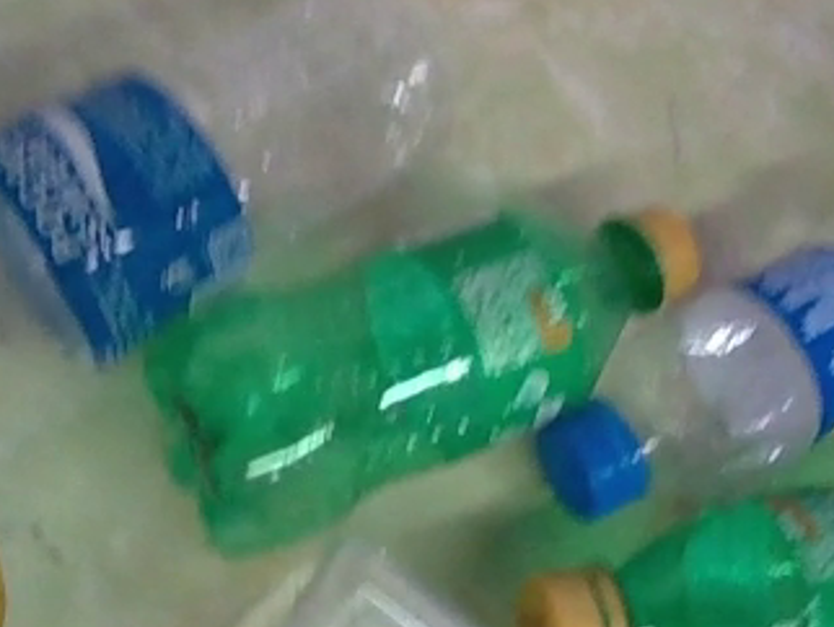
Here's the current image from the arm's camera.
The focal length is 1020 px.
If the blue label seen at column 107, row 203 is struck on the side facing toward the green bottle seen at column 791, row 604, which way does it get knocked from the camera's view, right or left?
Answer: left
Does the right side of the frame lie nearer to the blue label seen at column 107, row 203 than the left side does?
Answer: no
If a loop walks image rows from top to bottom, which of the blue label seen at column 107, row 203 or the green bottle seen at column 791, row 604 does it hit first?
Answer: the blue label
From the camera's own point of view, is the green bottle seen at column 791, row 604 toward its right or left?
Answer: right
